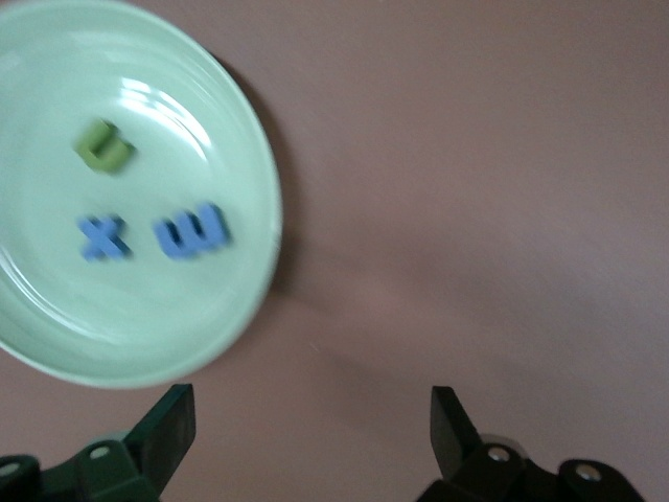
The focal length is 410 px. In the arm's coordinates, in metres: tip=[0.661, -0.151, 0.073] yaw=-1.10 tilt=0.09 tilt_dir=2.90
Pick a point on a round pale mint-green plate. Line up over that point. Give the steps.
Round pale mint-green plate: at (63, 335)
Where the gripper would land: (327, 341)
Error right in the picture ≈ -0.156 m
Error up in the picture ≈ 0.006 m
Picture right, in the arm's axes = (cos(yaw), sin(yaw)) = (cos(-1.10), sin(-1.10)) = (0.454, -0.891)
Picture up, in the arm's axes = (-sin(yaw), cos(yaw)) = (0.891, 0.454)
Move = error right × picture right + error up × picture up = -0.156 × (0.454, -0.891) + 0.006 × (0.891, 0.454) = (-0.065, 0.142) m
Goal = tip + move = (0.661, -0.151) + (-0.065, 0.142) = (0.596, -0.009) m
Distance to move = √((-0.065)² + 0.142²) = 0.156 m
Lined up before moving (within 0.02 m)? 0.156 ≥ 0.02, so no
